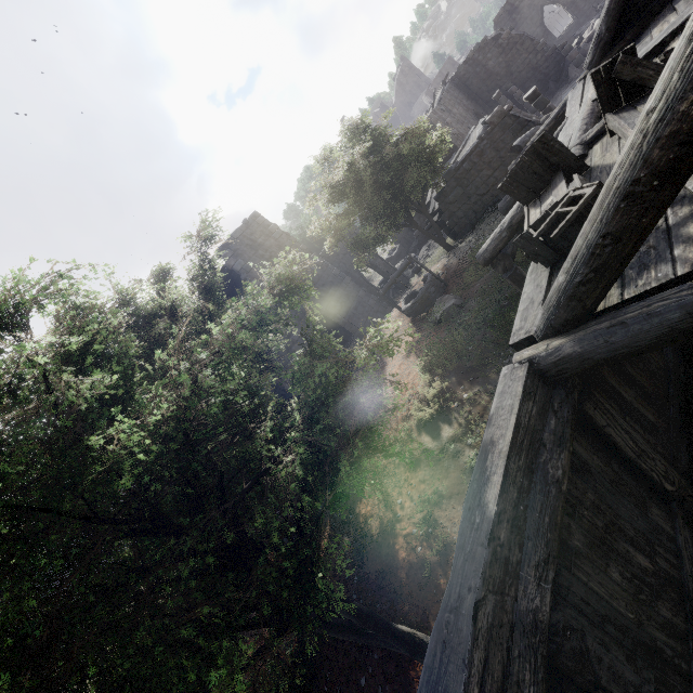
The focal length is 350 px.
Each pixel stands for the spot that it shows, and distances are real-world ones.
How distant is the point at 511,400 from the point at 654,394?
10.4 ft

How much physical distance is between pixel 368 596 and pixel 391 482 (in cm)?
242

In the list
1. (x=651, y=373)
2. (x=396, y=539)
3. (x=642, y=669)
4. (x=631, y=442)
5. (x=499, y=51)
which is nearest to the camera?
(x=642, y=669)

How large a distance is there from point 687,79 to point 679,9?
7.88 m

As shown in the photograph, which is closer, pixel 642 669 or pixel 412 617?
pixel 642 669

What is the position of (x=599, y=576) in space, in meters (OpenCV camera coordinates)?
(2.42, 2.20, 3.31)

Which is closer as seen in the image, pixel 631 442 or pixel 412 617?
pixel 631 442

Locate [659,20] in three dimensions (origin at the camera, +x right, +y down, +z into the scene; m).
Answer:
(6.48, -6.75, 7.16)

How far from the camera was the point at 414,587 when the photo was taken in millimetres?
6438

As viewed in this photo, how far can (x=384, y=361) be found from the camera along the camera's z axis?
14312mm

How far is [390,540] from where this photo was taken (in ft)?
24.2

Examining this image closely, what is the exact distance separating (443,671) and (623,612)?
7.15ft

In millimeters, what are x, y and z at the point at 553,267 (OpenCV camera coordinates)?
(2793, -1058, 4668)

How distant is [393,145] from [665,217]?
500 inches

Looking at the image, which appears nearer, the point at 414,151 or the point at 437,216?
the point at 414,151

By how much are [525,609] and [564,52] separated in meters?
32.6

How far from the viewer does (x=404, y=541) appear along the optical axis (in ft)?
23.4

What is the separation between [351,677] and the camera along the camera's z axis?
632 centimetres

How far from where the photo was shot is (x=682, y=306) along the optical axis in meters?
2.61

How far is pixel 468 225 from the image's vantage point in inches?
668

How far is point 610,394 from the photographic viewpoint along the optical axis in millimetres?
4500

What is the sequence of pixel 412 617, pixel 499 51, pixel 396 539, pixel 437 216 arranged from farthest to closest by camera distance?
pixel 499 51, pixel 437 216, pixel 396 539, pixel 412 617

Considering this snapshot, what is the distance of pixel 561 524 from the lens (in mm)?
3088
